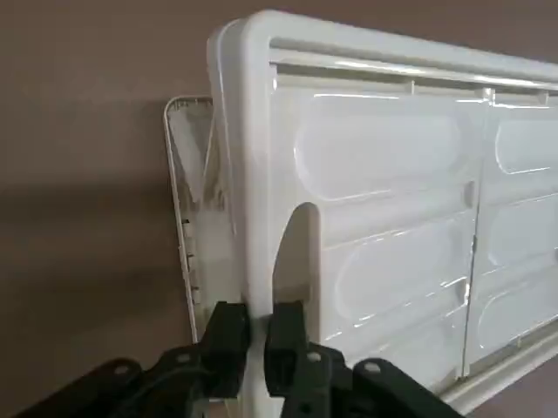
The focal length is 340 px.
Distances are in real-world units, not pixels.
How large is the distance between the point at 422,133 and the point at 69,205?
0.258 meters

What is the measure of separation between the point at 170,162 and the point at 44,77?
0.105 metres

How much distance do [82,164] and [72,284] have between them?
98mm

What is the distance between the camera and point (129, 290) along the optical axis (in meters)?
0.293

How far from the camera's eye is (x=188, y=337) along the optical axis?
324 millimetres

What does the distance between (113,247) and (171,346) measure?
110 mm

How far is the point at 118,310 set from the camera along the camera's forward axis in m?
0.291

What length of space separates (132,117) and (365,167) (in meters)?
0.200

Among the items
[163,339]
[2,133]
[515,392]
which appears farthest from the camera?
[515,392]

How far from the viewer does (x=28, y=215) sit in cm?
25.1

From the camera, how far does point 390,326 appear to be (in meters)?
0.188

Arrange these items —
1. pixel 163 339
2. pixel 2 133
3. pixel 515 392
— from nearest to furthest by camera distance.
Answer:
pixel 2 133 → pixel 163 339 → pixel 515 392

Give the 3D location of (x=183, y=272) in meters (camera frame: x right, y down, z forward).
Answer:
(-0.090, 0.055, 0.309)

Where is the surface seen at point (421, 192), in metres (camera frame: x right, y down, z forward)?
(0.077, -0.011, 0.186)

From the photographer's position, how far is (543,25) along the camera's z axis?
1.552 ft

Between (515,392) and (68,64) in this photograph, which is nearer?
(68,64)

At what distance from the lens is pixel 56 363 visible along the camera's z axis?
0.909ft

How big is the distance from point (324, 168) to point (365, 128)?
3.0 centimetres

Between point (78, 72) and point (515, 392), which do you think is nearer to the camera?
point (78, 72)

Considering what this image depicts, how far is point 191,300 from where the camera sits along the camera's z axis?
31.6cm

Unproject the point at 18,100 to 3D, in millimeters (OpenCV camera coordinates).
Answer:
(-186, -80, 237)

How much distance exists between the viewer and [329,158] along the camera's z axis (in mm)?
153
